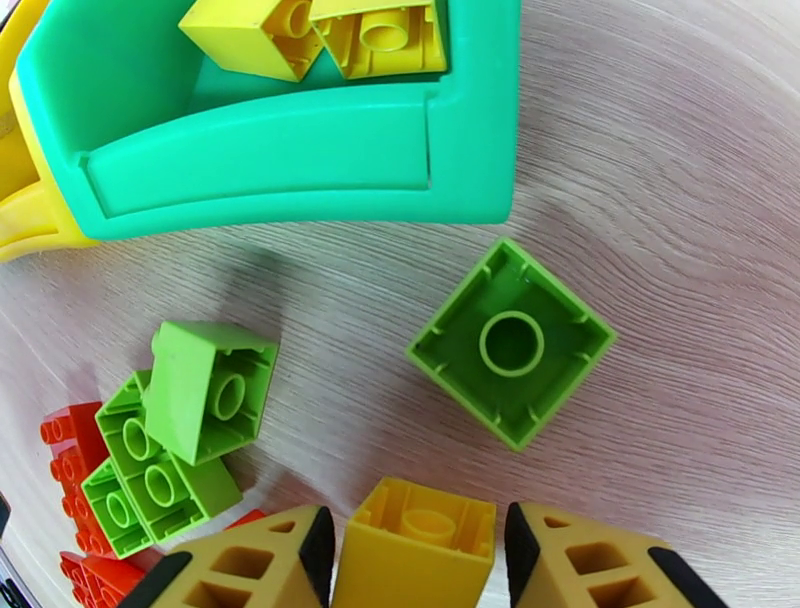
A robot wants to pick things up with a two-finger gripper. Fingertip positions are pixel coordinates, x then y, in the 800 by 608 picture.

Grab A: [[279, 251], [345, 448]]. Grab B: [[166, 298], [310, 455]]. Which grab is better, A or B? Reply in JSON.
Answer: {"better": "B", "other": "slips"}

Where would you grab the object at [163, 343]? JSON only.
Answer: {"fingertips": [[209, 474], [256, 275]]}

